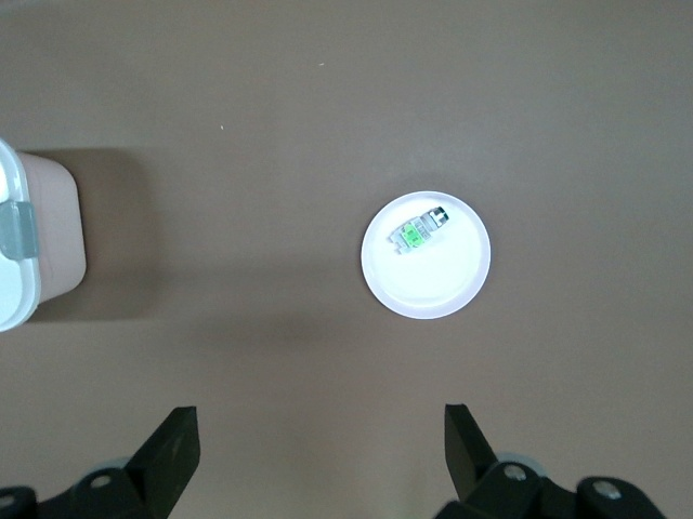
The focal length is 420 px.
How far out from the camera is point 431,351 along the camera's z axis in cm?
63.5

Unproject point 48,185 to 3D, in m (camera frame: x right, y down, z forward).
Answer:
(-0.390, -0.099, 0.539)

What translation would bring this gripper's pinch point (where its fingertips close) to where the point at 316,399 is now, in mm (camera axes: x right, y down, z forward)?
(-39, 155, 486)

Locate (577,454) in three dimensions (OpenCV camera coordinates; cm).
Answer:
(35.8, 30.4, 65.0)

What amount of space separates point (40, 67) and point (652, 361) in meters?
0.998

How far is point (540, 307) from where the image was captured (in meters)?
0.621

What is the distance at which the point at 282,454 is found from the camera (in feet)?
2.179

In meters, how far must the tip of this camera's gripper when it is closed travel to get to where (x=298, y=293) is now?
0.469

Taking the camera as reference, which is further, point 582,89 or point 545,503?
point 582,89

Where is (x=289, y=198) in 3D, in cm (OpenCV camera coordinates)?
(-8.6, -9.1, 61.0)

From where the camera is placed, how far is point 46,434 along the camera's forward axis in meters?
0.671

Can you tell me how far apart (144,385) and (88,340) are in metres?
0.112

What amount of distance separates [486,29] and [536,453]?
63.5 cm

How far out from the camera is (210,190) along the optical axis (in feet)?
2.006

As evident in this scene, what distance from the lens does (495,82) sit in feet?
1.903

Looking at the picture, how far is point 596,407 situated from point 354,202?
485mm

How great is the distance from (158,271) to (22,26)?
39.1 cm

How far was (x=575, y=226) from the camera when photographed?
0.603m

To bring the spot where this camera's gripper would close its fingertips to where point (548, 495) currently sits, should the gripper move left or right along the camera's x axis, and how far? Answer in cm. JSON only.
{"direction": "right", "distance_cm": 5.9}

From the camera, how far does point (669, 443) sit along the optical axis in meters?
0.643

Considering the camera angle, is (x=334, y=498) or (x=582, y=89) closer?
(x=582, y=89)

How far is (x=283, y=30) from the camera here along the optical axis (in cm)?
57.9

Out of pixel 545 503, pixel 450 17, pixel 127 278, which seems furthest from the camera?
pixel 127 278

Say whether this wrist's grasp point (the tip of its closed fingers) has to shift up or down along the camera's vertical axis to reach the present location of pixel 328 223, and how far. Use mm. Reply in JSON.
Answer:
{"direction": "up", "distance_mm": 115}

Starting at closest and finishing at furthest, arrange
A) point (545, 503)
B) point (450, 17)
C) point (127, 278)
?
1. point (545, 503)
2. point (450, 17)
3. point (127, 278)

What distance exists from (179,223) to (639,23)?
0.701 metres

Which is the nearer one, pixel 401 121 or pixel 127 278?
pixel 401 121
